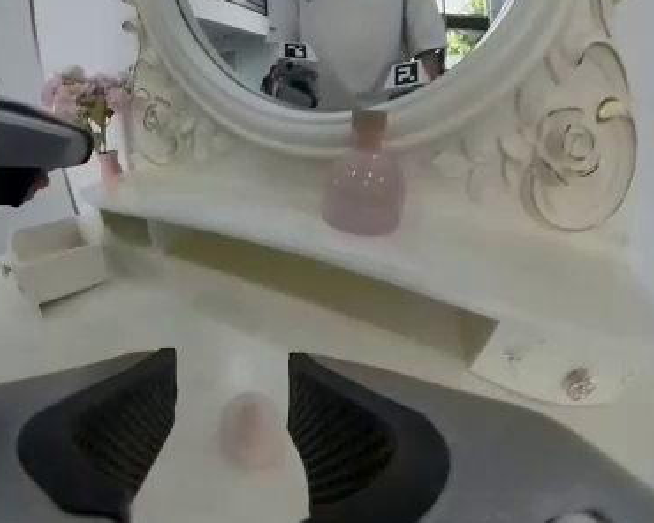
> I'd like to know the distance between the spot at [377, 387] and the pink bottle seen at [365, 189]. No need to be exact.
180 mm
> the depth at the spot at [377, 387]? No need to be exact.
79 mm
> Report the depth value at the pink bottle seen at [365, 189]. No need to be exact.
230 mm
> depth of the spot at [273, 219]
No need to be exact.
256 mm
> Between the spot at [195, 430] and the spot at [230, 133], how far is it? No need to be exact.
326 mm
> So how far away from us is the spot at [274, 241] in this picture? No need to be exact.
231 mm
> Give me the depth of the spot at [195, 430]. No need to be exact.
163 mm
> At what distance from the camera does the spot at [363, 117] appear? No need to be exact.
215 mm
